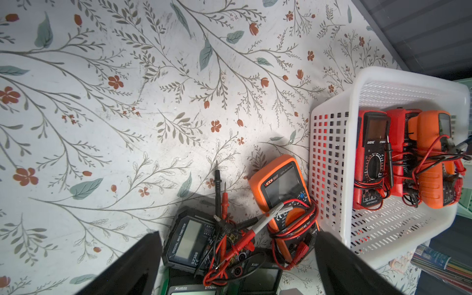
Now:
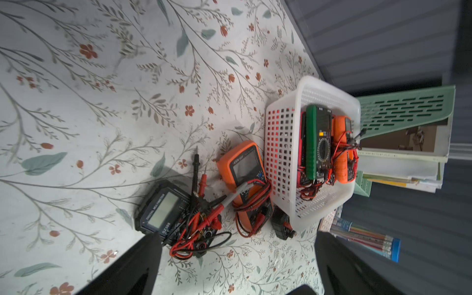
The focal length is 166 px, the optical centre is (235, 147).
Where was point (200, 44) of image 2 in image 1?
[225, 51]
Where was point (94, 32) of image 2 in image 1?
[120, 62]
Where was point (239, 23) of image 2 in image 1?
[274, 15]
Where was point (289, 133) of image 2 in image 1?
[341, 146]
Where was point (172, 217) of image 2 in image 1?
[198, 246]
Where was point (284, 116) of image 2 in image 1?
[334, 123]
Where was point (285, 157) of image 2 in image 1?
[335, 174]
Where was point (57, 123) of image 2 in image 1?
[94, 152]
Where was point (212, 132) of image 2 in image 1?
[242, 147]
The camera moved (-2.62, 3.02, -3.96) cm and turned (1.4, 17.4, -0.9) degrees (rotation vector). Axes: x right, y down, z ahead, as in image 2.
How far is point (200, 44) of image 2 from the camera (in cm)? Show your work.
Match in image 1: (225, 51)
Lens distortion: small, but non-square pixels can throw off triangulation
Estimated depth ≈ 26.5 cm
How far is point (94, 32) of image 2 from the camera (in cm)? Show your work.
Match in image 1: (120, 62)
Lens distortion: small, but non-square pixels can throw off triangulation
Estimated depth ≈ 18.5 cm
